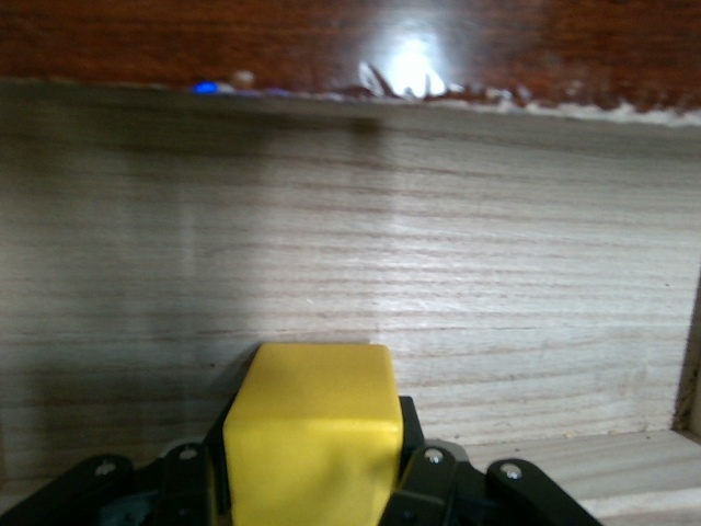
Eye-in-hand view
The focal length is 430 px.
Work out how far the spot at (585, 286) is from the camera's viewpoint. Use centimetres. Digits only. 18.2
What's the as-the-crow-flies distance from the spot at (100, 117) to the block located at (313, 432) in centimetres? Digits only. 12.2
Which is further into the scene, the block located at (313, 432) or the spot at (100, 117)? spot at (100, 117)
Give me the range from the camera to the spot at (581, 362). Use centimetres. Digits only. 18.7
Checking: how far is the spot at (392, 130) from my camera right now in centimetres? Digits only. 15.6
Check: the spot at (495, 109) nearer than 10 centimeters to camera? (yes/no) yes
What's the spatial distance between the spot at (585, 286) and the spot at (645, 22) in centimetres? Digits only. 12.2
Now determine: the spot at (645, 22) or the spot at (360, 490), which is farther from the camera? spot at (360, 490)
